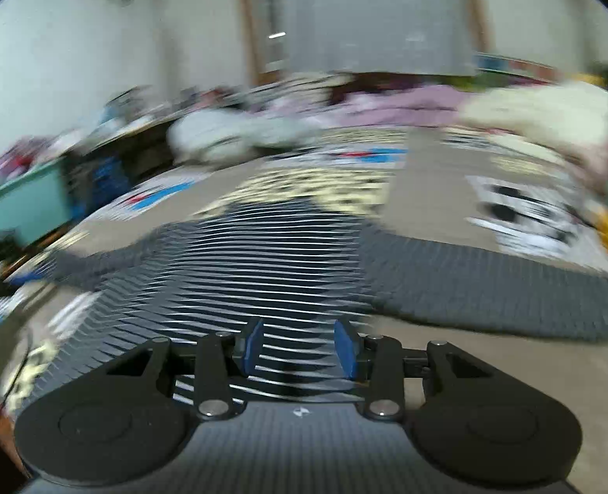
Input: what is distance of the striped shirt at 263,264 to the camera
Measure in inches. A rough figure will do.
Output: Around 12 in
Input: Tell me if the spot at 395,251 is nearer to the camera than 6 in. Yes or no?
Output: No
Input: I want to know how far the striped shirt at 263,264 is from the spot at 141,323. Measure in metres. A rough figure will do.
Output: Around 0.14 m
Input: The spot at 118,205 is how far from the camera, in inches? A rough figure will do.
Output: Around 28 in
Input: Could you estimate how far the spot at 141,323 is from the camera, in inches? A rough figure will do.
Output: Around 10 in
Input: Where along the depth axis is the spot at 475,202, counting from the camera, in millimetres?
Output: Around 403 mm
